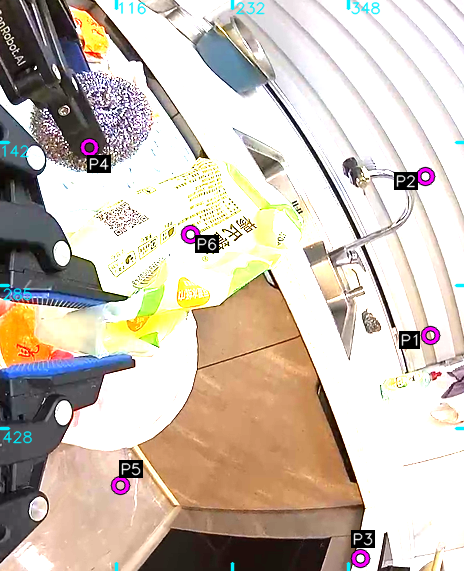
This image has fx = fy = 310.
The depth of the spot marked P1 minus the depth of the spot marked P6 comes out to eighty-six centimetres.
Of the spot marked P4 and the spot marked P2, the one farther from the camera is the spot marked P2.
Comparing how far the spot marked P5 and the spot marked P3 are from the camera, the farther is the spot marked P5.
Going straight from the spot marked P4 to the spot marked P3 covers eighty-one centimetres.
